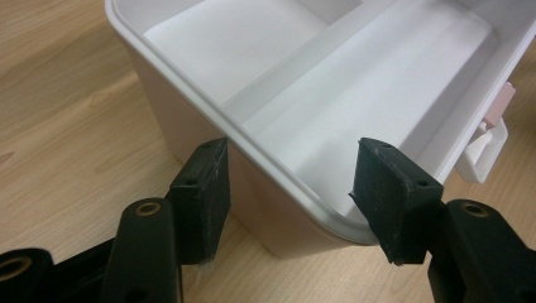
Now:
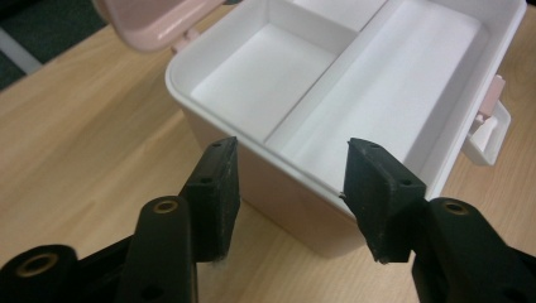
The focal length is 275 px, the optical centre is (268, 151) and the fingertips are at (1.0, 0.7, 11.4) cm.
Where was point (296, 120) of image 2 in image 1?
[269, 91]
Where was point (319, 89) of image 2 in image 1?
[304, 60]
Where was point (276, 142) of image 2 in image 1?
[239, 111]
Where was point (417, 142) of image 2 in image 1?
[408, 141]
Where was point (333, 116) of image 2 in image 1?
[315, 96]
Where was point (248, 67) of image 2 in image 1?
[224, 18]
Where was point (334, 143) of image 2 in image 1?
[311, 127]
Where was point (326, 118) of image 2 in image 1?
[307, 96]
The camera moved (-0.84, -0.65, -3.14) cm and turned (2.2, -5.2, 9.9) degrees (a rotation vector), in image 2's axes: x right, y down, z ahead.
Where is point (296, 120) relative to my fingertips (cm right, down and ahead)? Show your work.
In image 1: (269, 91)
Lens distortion: small
Without the rotation = (269, 91) rotated by (-2.2, 5.2, -9.9) degrees = (284, 100)
Parallax in y = 100 − 120 = -20 px
Pixels from centre = 100 − 151 = -51 px
Depth = (focal length × move down − pixels from centre × move ahead) / parallax = (275 × (-0.65) − (-51) × (-3.14)) / (-20) = (-178.75 − 160.14) / (-20) = -338.89 / (-20) = 16.9 cm
Right of the camera = (x − centre x) × depth / focal length = (296 − 268) × 16.9 / 275 = 1.7 cm
Down from the camera = (y − centre y) × depth / focal length = (120 − 151) × 16.9 / 275 = -1.9 cm
Offset = (right, down, depth) − fingertips = (1.7, -1.9, 16.9) − (1.0, 0.7, 11.4) = (0.7, -2.6, 5.5) cm
Between the fingers? no
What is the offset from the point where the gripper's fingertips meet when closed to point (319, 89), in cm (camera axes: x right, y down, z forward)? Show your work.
In image 1: (304, 60)
Lens distortion: small
Without the rotation = (304, 60) rotated by (-2.2, 5.2, -9.9) degrees = (314, 63)
Parallax in y = 63 − 89 = -26 px
Pixels from centre = 63 − 151 = -88 px
Depth = (focal length × move down − pixels from centre × move ahead) / parallax = (275 × (-0.65) − (-88) × (-3.14)) / (-26) = (-178.75 − 276.32) / (-26) = -455.07 / (-26) = 17.5 cm
Right of the camera = (x − centre x) × depth / focal length = (319 − 268) × 17.5 / 275 = 3.2 cm
Down from the camera = (y − centre y) × depth / focal length = (89 − 151) × 17.5 / 275 = -3.9 cm
Offset = (right, down, depth) − fingertips = (3.2, -3.9, 17.5) − (1.0, 0.7, 11.4) = (2.2, -4.6, 6.1) cm
Between the fingers? no
